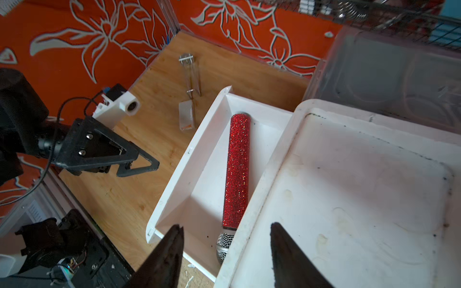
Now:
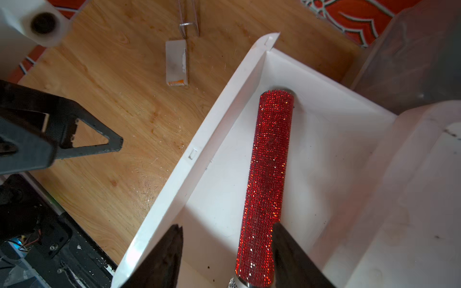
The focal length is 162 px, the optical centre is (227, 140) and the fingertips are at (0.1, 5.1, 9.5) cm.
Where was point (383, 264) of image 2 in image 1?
[291, 186]
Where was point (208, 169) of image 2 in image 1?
[204, 170]
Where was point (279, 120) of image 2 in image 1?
[241, 129]
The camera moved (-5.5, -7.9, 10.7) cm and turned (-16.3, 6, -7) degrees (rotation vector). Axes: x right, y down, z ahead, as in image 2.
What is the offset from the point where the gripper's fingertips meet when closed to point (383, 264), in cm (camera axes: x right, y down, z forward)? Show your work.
Match in image 1: (291, 186)
Lens distortion: small
Corrected for the turn = (291, 186) rotated by (16.3, -6, 7) degrees = (267, 144)
Disparity in y = 144 - 264 = -120 px
Pixels from centre = 144 - 140 = 4 px
Depth = (focal length * move down - pixels from centre * move ahead) / disparity = (162 * (-7.9) - 4 * 10.7) / (-120) = (-1279.8 - 42.8) / (-120) = -1322.6 / (-120) = 11.0 cm
Right of the camera ~ 10.7 cm
Down from the camera ~ 7.9 cm
Offset = (right, down, depth) - fingertips = (10.7, 7.9, 11.0) - (0.1, 5.1, 9.5) = (10.6, 2.8, 1.5) cm
Is that point where the fingertips would close? no
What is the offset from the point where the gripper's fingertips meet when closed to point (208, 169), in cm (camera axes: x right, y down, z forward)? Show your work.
Match in image 1: (204, 170)
Lens distortion: small
Corrected for the turn = (204, 170) rotated by (16.3, -6, 7) degrees = (186, 120)
Disparity in y = 120 - 169 = -49 px
Pixels from centre = 120 - 140 = -20 px
Depth = (focal length * move down - pixels from centre * move ahead) / disparity = (162 * (-7.9) - (-20) * 10.7) / (-49) = (-1279.8 - (-214)) / (-49) = -1065.8 / (-49) = 21.8 cm
Right of the camera ~ -2.5 cm
Down from the camera ~ 3.6 cm
Offset = (right, down, depth) - fingertips = (-2.5, 3.6, 21.8) - (0.1, 5.1, 9.5) = (-2.6, -1.5, 12.3) cm
Is that point where the fingertips would close? no
